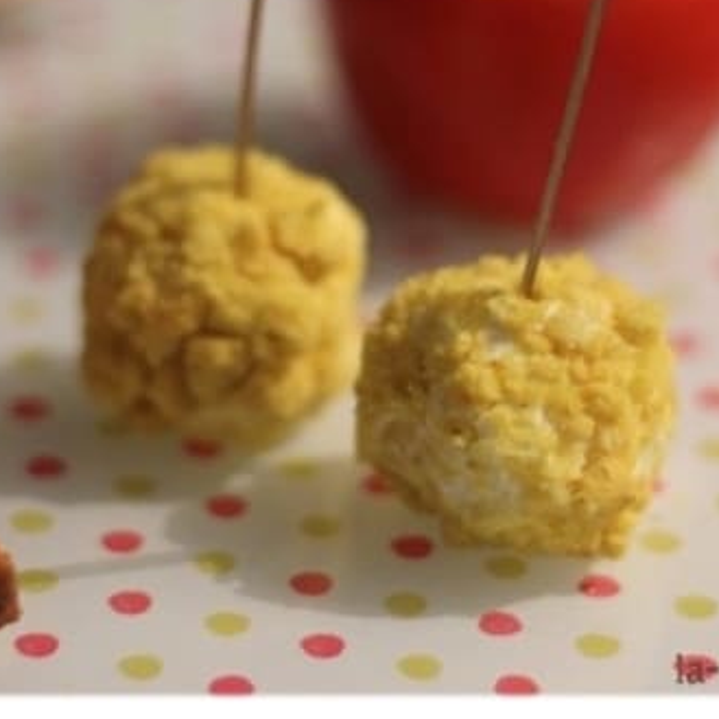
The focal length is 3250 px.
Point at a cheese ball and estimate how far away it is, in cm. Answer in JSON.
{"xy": [519, 403], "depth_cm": 25.6}
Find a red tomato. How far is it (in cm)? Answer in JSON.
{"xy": [527, 18], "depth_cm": 31.0}
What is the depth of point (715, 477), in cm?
28.1
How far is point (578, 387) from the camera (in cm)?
25.7
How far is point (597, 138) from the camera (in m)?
0.317
